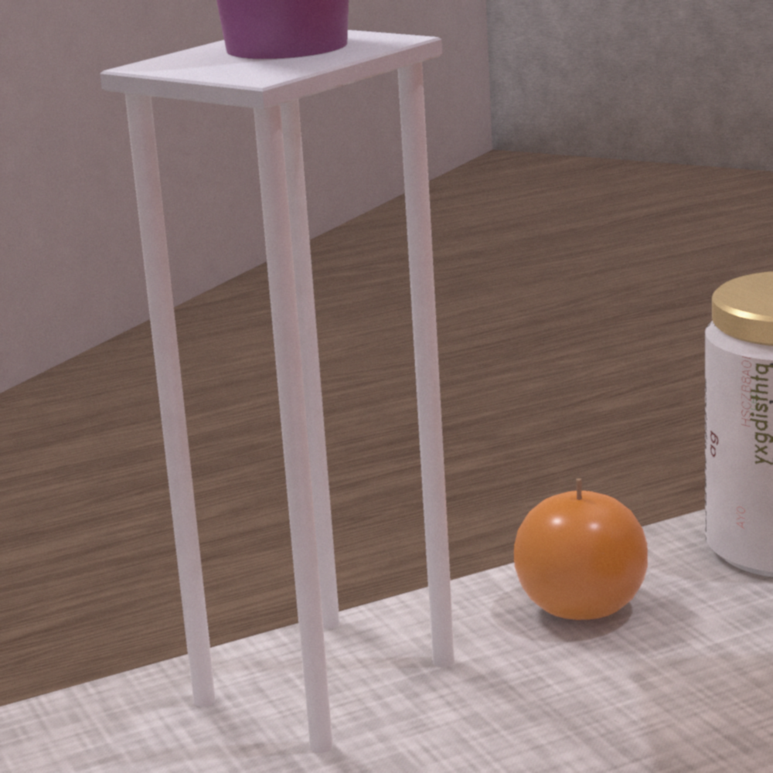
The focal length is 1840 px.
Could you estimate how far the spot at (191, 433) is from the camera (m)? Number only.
3.08

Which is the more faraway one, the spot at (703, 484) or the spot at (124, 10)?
spot at (124, 10)

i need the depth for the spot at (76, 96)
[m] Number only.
3.39

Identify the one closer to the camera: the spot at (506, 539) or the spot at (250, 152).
spot at (506, 539)

